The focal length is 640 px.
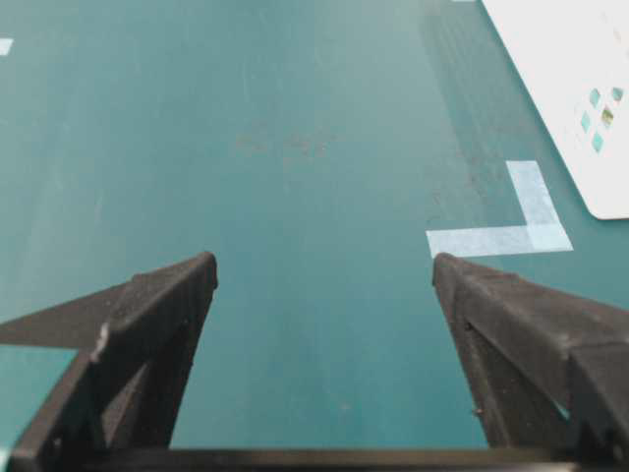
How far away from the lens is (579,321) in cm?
10.0

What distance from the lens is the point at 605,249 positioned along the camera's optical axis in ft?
1.071

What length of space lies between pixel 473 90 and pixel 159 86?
0.645 ft

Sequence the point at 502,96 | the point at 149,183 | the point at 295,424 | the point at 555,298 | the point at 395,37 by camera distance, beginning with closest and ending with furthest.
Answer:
the point at 555,298 < the point at 295,424 < the point at 149,183 < the point at 502,96 < the point at 395,37

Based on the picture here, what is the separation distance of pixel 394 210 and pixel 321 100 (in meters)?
0.097

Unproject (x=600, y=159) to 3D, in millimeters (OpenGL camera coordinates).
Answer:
(147, 44, -324)

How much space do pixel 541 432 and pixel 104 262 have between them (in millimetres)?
236

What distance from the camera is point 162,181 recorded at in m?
0.341

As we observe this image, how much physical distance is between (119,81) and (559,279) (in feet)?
0.918

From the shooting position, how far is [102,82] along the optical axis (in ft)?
1.287

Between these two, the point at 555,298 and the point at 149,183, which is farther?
the point at 149,183

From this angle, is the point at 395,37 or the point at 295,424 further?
the point at 395,37

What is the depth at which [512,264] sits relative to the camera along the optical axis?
1.042ft

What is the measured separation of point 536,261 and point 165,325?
246 millimetres

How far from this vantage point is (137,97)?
1.263 ft

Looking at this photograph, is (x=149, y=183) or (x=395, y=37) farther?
(x=395, y=37)

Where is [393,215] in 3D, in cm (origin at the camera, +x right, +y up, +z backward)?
(4.3, 1.6, -33.4)

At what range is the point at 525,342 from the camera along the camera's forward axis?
4.10 inches

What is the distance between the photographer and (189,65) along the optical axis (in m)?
0.408

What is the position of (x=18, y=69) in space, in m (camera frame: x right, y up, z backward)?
(-0.182, 0.110, -0.397)

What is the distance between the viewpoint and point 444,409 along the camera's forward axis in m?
0.266

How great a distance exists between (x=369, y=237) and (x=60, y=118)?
0.633ft

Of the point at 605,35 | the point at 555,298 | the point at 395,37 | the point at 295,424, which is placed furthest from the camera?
the point at 395,37
